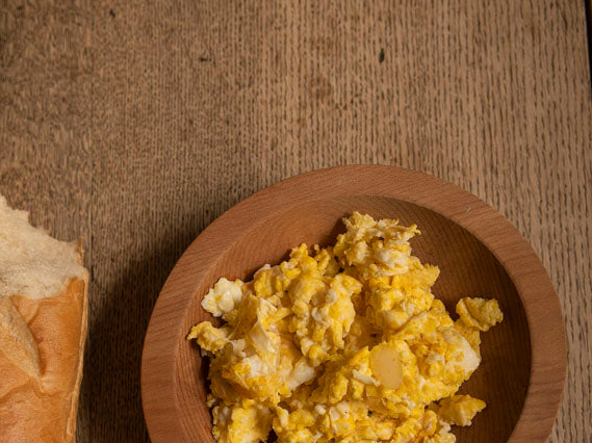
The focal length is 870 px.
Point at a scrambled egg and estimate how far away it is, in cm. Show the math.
Position in the image: (342, 360)
Endpoints: (210, 372), (502, 319)
Size in pixels = √((502 − 210)² + (372 − 319)²) = 297 px
True size ≈ 11.5 cm
Distance = focal length × true size ÷ size in pixels = 870 × 11.5 ÷ 297 = 33.7 cm
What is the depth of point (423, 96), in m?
0.397
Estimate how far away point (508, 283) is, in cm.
33.9
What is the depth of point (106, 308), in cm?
38.3
